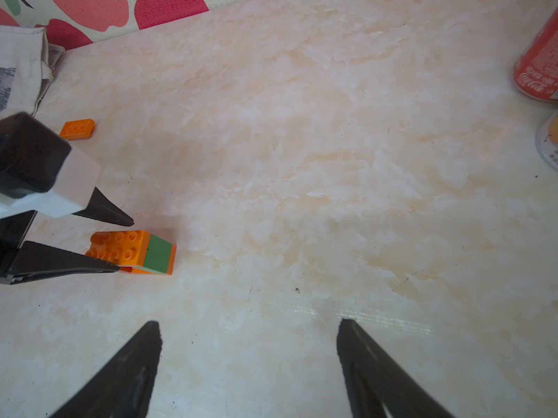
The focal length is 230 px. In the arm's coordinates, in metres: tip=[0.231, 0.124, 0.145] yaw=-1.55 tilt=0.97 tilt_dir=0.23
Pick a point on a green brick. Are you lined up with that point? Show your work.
Green brick: at (155, 264)
Where the gripper would land if it went straight down: (291, 333)
Gap right in the image ≈ -0.132 m
Gap up in the image ≈ 0.058 m
Image right, in the arm's axes = (cos(yaw), sin(yaw)) = (cos(-1.55), sin(-1.55)) = (0.021, -1.000)
Image up, in the arm's axes = (-sin(yaw), cos(yaw)) = (1.000, 0.021)
Move = gap right · image right + gap up · image up = -0.132 · (0.021, -1.000) + 0.058 · (1.000, 0.021) = (0.055, 0.133) m
Target = tip + move = (0.231, 0.124) + (0.055, 0.133) = (0.286, 0.257) m
Length of the move = √(0.055² + 0.133²) = 0.144 m
Lined up (within 0.02 m)? 0.144 ≥ 0.02, so no
